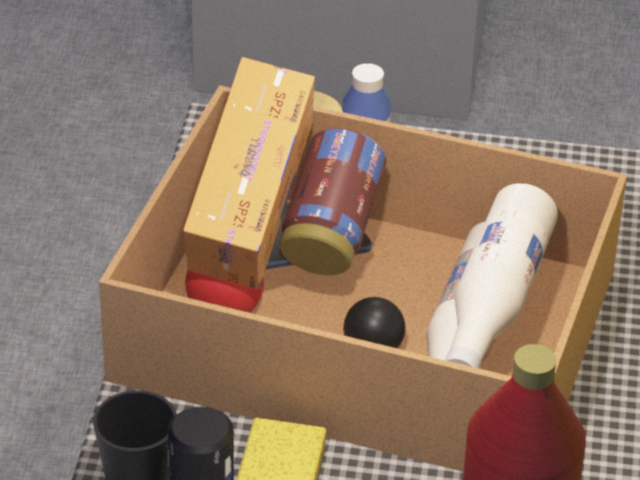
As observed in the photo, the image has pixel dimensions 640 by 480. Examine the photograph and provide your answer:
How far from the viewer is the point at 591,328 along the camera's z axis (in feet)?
6.792

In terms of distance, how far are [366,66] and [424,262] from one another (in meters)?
0.204

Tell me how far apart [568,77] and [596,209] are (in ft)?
4.633

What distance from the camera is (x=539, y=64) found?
11.523ft

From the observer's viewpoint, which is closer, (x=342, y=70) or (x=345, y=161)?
(x=345, y=161)

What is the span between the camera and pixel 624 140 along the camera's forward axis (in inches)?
132.73

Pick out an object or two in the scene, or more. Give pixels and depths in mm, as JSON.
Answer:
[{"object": "box", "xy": [249, 173], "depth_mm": 1958}, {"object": "bottle", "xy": [501, 270], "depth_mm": 1969}]

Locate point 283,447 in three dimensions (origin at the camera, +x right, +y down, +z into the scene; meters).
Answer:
(-0.031, 0.178, 1.926)

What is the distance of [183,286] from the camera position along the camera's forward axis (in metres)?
2.117

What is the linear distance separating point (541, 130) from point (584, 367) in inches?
53.89

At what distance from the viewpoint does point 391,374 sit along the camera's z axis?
6.236 feet

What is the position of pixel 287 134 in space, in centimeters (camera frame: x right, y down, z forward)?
(-2.9, -9.3, 197.3)

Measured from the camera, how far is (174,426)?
1.795 metres

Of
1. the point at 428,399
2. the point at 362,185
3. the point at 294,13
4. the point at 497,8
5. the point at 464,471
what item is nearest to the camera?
the point at 464,471

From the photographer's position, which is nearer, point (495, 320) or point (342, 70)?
point (495, 320)

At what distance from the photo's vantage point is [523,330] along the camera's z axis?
2.080 metres

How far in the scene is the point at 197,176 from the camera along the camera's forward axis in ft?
7.006

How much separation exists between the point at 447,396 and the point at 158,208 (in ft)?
1.093
